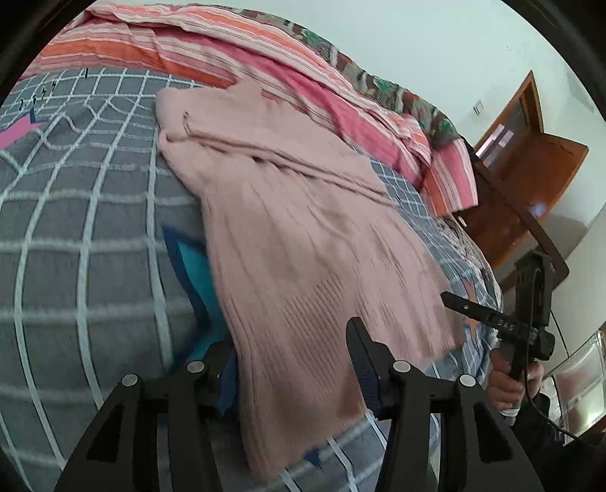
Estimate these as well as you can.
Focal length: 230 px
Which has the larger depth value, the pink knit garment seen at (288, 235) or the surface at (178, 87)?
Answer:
The surface at (178, 87)
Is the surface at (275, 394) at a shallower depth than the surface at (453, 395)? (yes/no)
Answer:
No
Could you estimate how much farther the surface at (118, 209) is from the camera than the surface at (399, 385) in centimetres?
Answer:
About 3.6 cm
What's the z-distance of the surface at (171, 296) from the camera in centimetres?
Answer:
About 10.1 cm
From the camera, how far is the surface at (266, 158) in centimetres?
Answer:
About 24.1 cm
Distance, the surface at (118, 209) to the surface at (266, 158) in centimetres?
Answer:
About 17.5 cm
